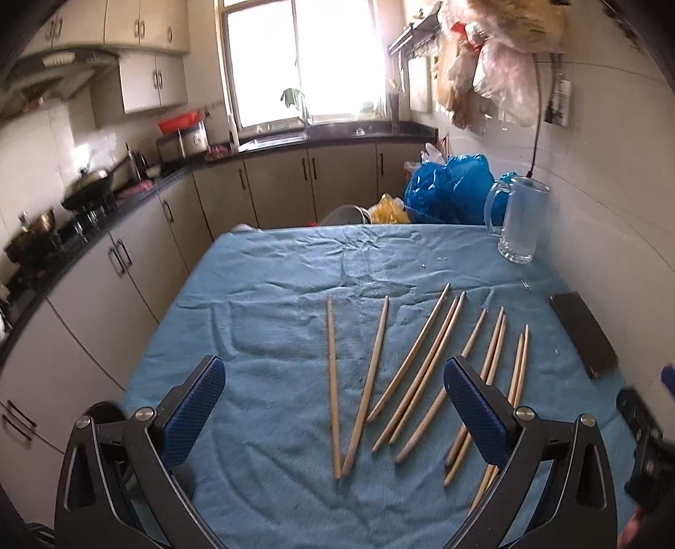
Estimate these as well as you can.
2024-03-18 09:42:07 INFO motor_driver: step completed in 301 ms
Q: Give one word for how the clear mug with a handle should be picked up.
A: Carefully
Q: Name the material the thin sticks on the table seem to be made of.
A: Wood or bamboo
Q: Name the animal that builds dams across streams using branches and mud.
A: The beaver
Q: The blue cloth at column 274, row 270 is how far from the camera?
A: It's 43 cm away.
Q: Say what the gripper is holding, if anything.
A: Nothing; it's open and empty
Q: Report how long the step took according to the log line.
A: 301 ms
